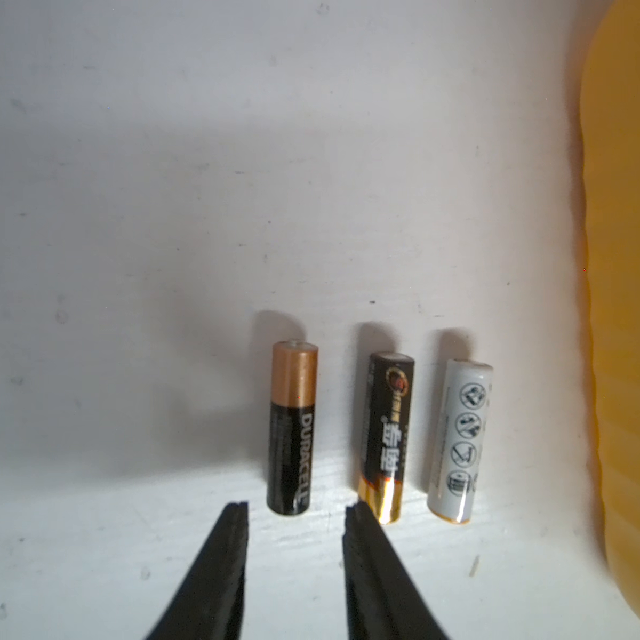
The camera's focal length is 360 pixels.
For my lab report, what is the width of the gold-black battery at (295, 356) in millimeters? Return JSON.
Answer: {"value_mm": 13}
Whats the length of the gold-black battery at (295, 356)
Measure in millimeters. Return JSON.
Answer: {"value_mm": 49}
How long would a straight line from the white battery at (469, 376) to the gold-black battery at (295, 356) be in millimeters? Return JSON.
Answer: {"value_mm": 55}
